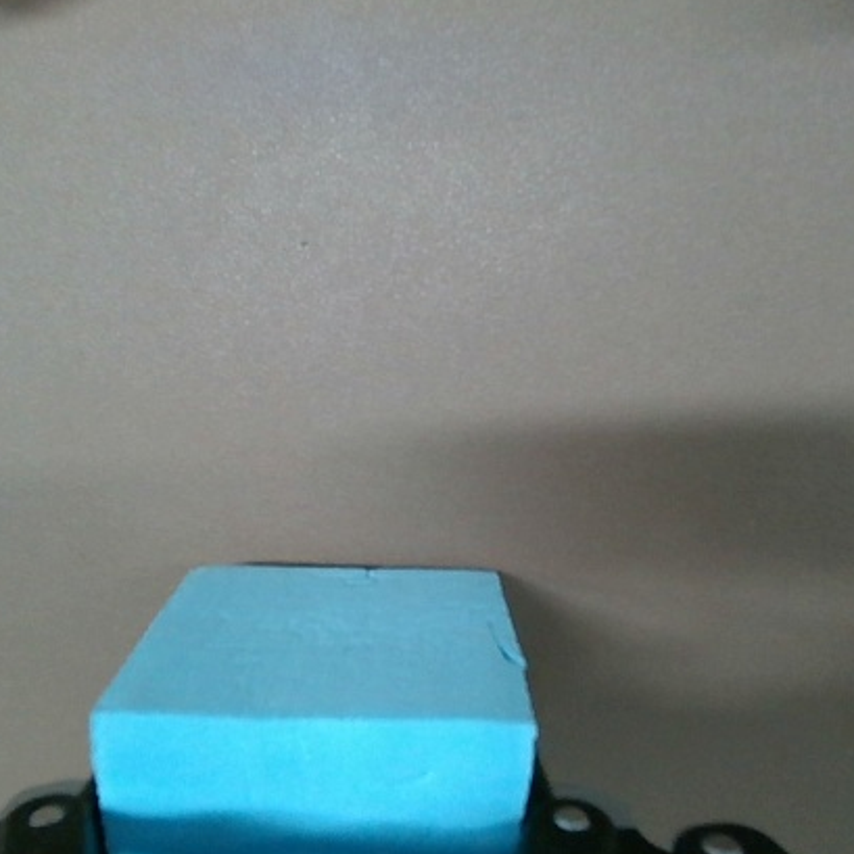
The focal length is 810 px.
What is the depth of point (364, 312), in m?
0.175
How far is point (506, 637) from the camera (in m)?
0.140
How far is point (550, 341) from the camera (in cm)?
16.7
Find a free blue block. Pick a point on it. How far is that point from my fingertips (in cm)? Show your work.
Where the fingertips would meet: pixel (338, 739), depth ≈ 16.4 cm
Free blue block: pixel (314, 733), depth ≈ 11.0 cm
Forward = object depth - fingertip depth = 11.0 - 16.4 = -5.4 cm
Right of the fingertips ≈ 0.0 cm
Down from the fingertips ≈ -2.1 cm
Distance = √(forward² + right² + down²) = √((-5.4)² + 0.0² + (-2.1)²) = 5.8 cm
